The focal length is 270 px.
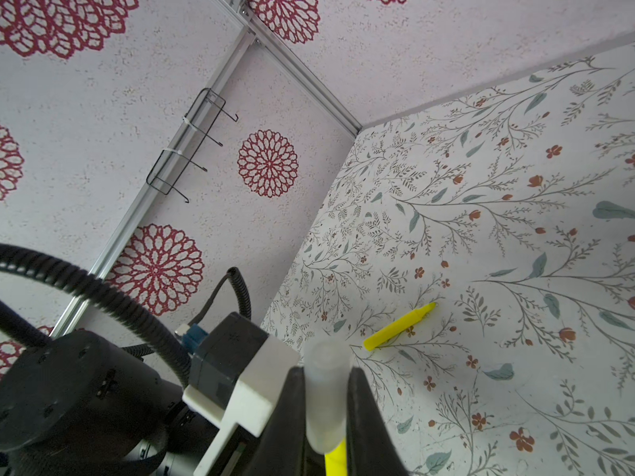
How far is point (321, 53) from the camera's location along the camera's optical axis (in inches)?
25.53

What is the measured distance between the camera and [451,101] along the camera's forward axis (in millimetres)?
507

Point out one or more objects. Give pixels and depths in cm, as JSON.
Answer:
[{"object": "translucent cap", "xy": [325, 400], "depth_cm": 8.5}]

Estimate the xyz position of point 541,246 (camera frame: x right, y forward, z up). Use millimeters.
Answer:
(242, 278, -9)

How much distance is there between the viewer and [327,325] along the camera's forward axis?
1.637ft

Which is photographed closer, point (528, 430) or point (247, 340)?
point (247, 340)

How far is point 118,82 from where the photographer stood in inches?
22.61

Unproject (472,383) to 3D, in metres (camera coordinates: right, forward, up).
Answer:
(0.162, 0.275, -0.142)

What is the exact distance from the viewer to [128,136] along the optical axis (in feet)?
1.954

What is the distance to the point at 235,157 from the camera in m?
0.700

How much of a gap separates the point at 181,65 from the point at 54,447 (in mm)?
702

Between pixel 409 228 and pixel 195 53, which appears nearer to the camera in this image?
pixel 409 228

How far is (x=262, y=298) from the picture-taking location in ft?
2.580

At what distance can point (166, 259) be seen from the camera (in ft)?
2.177

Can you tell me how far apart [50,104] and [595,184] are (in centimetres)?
87.4

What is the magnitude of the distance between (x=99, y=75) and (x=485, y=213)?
0.760m

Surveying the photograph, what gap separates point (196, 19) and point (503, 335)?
817mm

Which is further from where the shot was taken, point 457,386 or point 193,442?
point 457,386
